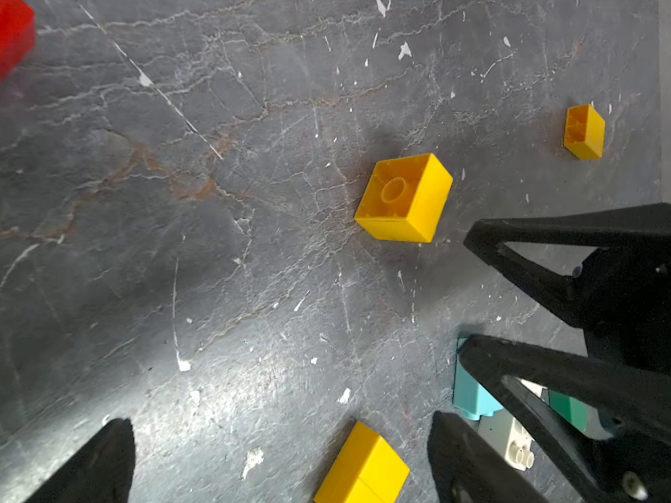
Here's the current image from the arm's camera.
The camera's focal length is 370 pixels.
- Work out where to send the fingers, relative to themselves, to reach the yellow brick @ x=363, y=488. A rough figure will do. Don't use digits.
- One inch to the right; three inches down; one inch forward.
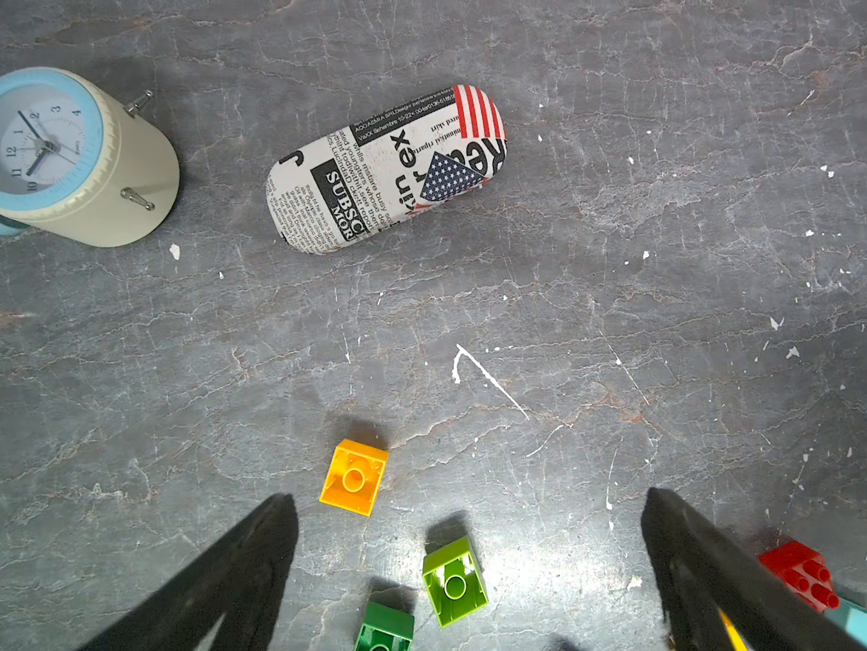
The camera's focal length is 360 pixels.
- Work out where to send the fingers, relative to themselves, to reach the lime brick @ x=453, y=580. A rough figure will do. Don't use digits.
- Zero inches to the left; six inches down; three inches forward.
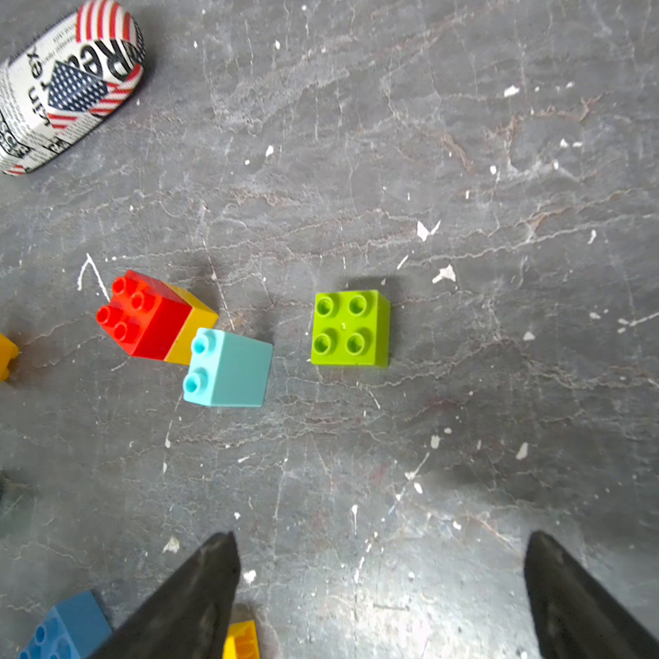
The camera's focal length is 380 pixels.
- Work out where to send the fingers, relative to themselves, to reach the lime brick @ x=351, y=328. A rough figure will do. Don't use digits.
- One inch to the left; one inch up; three inches forward.
